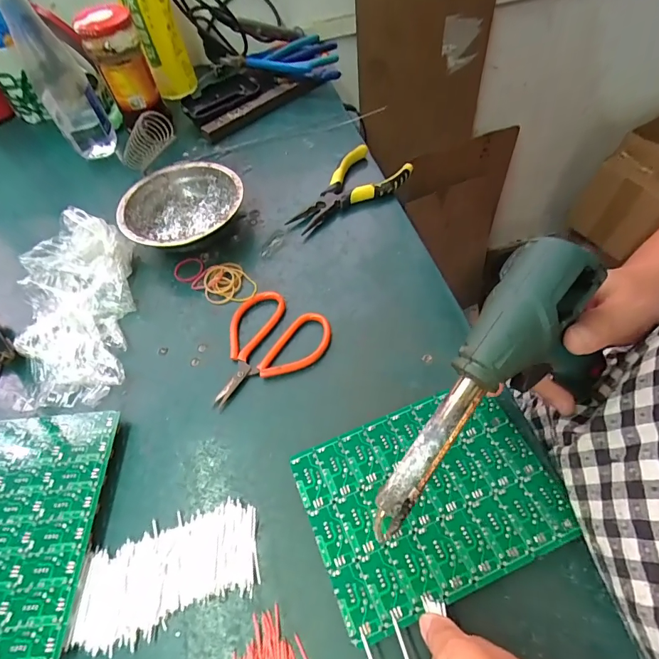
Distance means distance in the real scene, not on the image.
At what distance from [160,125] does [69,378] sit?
0.814 feet

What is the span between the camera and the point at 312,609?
24.2cm

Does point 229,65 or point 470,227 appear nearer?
point 229,65

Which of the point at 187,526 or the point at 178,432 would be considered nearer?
the point at 187,526

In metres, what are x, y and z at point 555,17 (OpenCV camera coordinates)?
(0.319, -0.440, 0.559)

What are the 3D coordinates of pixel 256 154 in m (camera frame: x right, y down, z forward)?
(-0.090, -0.217, 0.492)

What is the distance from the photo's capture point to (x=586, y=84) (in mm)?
735

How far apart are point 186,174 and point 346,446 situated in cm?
34.7

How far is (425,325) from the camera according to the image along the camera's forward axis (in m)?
0.347

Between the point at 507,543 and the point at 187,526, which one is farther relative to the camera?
the point at 187,526

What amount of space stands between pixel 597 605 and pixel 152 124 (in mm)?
504

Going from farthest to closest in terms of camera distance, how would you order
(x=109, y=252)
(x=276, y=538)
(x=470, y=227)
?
(x=470, y=227) > (x=109, y=252) > (x=276, y=538)

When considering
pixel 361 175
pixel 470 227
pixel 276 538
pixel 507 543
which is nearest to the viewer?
pixel 507 543

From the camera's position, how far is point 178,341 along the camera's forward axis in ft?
1.176

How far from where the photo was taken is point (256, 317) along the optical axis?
37.1cm

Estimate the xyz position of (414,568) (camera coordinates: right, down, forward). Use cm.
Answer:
(5.1, 14.2, 23.7)

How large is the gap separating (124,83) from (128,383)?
0.367 metres

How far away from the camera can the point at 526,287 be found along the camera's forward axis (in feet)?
0.676

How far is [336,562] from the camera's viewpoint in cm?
24.2

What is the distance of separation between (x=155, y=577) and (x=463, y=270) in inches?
40.07

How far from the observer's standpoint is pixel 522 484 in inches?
10.13

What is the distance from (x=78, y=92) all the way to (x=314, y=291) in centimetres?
40.4

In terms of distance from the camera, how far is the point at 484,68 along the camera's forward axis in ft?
2.070
